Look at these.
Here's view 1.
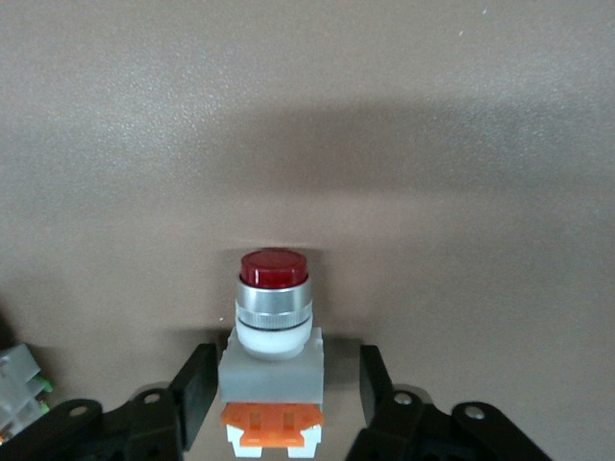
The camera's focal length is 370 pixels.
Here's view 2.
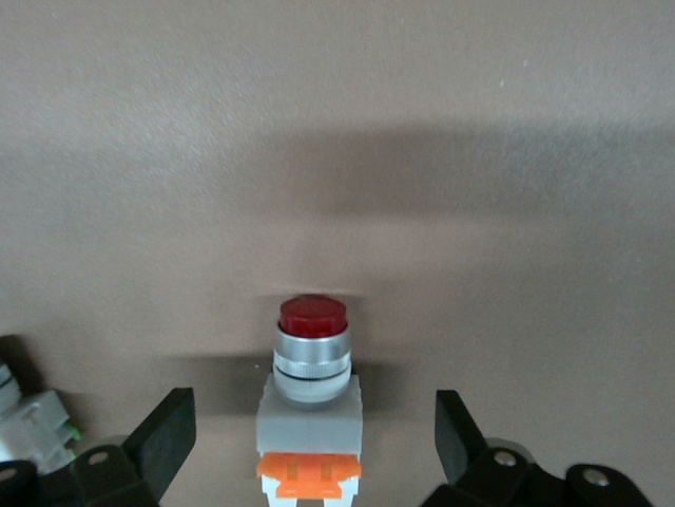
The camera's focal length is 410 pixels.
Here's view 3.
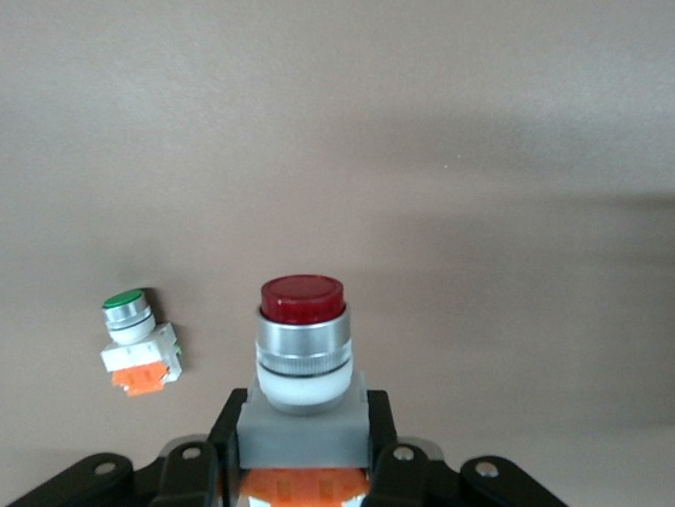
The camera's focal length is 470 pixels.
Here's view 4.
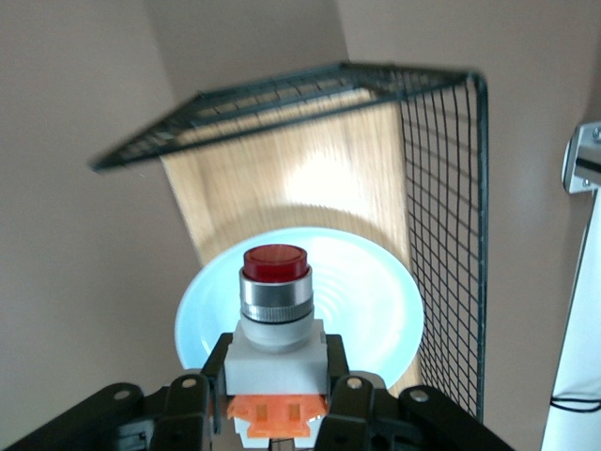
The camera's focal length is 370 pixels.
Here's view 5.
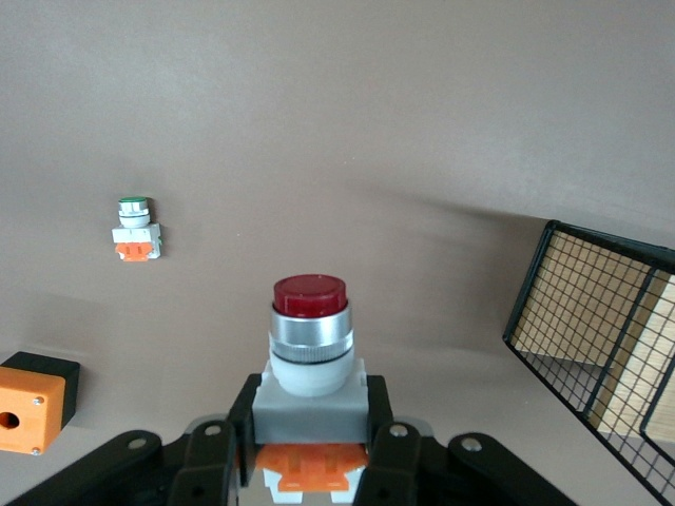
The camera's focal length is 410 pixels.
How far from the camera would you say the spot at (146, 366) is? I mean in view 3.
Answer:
30 cm
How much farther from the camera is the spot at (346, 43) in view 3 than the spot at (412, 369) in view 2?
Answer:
10 cm
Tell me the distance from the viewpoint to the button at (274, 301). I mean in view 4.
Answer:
12 cm
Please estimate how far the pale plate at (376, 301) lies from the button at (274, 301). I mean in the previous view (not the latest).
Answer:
18 cm
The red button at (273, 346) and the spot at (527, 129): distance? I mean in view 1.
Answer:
12 cm
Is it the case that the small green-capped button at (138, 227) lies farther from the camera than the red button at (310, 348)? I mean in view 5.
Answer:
yes
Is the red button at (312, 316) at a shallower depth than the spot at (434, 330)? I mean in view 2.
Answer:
yes
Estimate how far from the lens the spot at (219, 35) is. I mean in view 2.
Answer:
13 cm
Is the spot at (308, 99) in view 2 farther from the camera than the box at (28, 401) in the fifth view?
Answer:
no
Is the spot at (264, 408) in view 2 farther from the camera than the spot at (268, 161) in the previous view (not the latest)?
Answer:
no
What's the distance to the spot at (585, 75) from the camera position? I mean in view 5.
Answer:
42 cm
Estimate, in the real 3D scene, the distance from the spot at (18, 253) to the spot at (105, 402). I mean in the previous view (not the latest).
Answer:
41 cm
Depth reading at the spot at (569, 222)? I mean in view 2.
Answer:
15 cm
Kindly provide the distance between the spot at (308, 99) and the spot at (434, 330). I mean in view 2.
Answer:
10 cm
